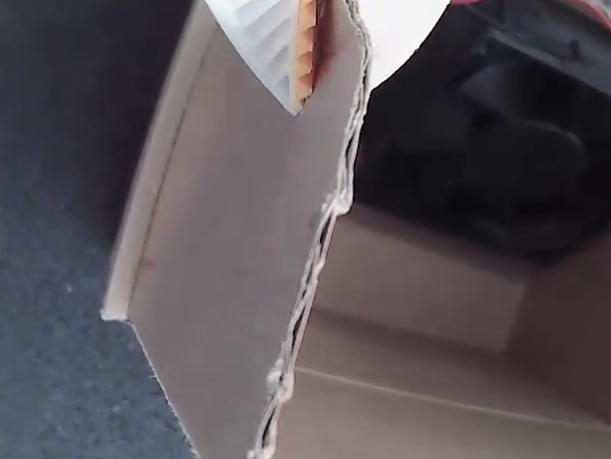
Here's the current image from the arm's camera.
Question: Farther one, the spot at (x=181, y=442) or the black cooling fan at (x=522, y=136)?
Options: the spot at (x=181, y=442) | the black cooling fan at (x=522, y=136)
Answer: the spot at (x=181, y=442)

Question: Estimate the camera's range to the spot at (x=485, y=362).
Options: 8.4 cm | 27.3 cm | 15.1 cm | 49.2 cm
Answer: 27.3 cm

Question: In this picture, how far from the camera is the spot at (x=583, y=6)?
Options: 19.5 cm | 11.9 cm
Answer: 19.5 cm

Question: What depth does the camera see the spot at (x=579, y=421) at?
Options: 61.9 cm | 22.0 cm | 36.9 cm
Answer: 22.0 cm

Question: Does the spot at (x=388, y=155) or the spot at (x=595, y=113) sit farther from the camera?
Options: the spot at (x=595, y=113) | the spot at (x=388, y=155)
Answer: the spot at (x=388, y=155)

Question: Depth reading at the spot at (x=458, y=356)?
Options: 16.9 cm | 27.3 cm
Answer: 27.3 cm

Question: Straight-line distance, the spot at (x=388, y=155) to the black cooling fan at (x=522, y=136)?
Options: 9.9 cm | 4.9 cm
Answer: 4.9 cm

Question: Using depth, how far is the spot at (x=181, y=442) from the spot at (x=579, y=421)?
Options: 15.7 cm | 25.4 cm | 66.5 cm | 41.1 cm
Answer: 15.7 cm

